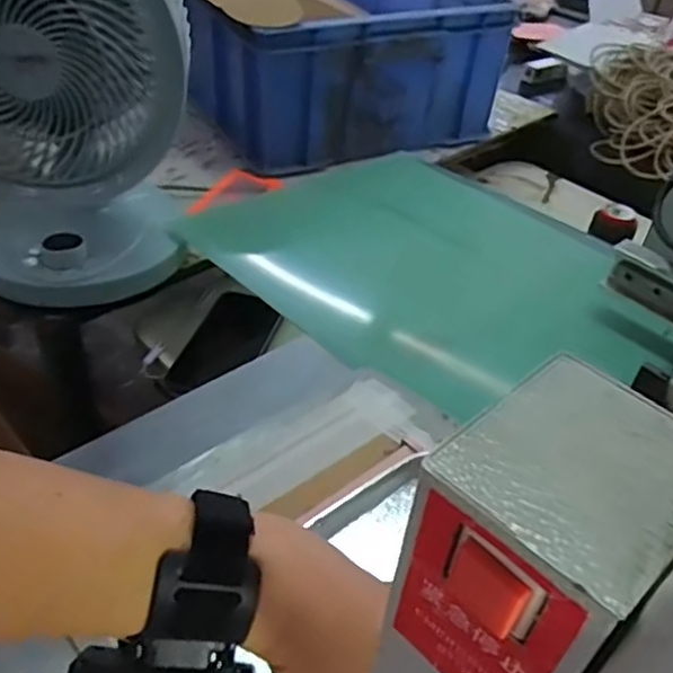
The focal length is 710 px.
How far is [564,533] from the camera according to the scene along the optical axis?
12.4 cm

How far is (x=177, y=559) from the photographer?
0.240 meters

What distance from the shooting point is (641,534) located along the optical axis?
125 mm

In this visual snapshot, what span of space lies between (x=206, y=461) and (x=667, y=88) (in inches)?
33.99

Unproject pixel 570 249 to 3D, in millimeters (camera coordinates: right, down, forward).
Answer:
(250, -92, 765)

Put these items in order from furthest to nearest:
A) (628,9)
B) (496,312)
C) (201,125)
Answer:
(628,9)
(201,125)
(496,312)

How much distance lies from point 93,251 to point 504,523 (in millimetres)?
548

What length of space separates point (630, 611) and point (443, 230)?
67.8 cm

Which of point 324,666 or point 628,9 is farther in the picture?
point 628,9

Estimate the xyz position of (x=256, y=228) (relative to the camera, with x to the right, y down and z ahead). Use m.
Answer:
(-0.080, -0.107, 0.706)

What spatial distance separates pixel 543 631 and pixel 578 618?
0.012 m

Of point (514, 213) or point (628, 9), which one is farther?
point (628, 9)

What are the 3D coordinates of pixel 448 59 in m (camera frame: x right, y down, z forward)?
(0.129, -0.319, 0.833)

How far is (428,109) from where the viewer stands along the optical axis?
0.872m

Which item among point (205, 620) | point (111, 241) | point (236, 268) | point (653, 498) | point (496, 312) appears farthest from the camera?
point (496, 312)

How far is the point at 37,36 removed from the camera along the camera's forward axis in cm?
51.1

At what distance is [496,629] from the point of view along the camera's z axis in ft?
0.430

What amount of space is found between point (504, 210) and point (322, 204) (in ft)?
0.646

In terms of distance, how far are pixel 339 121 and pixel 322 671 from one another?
0.680 metres

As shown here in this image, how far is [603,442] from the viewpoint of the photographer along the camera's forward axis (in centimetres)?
14.2

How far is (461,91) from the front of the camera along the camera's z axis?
880 millimetres

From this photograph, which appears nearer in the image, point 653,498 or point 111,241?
point 653,498

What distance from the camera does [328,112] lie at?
806 millimetres
